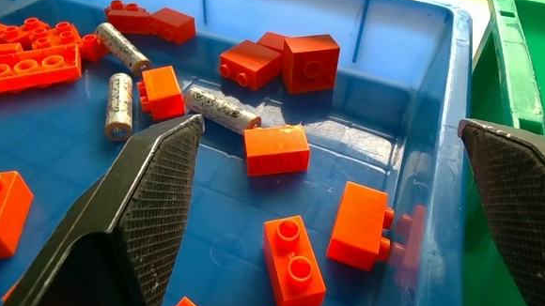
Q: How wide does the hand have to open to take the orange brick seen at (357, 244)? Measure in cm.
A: 2.0
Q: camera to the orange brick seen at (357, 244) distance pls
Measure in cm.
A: 15.6
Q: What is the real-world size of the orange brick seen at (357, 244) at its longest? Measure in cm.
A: 3.6
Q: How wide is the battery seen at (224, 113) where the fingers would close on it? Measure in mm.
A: 14
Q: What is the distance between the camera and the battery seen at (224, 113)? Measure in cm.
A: 22.2
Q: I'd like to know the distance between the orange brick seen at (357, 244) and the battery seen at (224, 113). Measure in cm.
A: 10.7
